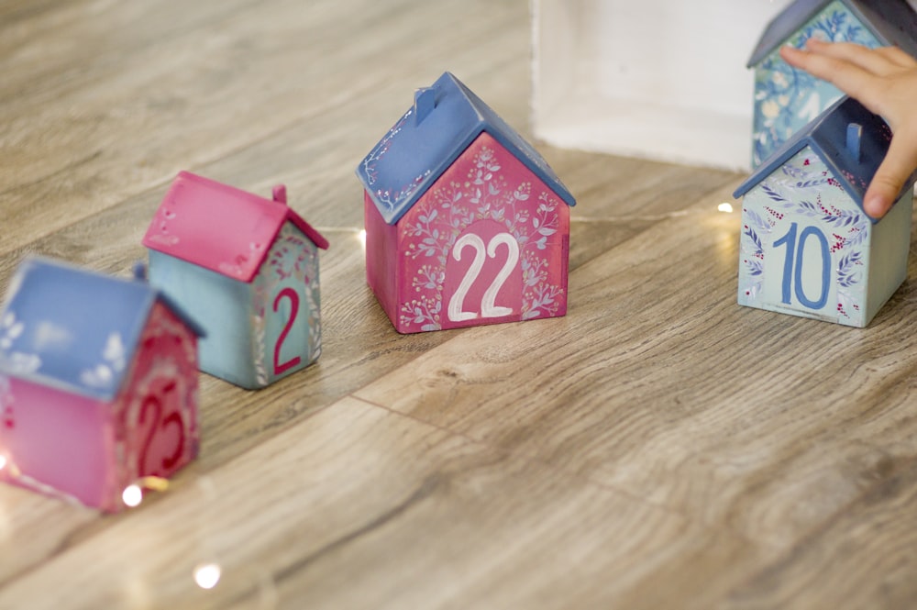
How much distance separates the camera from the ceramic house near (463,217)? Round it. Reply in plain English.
Estimated at 77 centimetres.
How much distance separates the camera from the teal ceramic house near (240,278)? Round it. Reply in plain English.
Estimated at 72 centimetres.
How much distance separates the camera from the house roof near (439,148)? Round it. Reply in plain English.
Estimated at 76 centimetres.
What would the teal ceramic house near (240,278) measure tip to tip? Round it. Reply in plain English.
Roughly 8 centimetres at its longest.
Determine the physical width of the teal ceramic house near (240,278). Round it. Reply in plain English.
I'd say 6 centimetres.
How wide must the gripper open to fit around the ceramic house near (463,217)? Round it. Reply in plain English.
roughly 8 centimetres
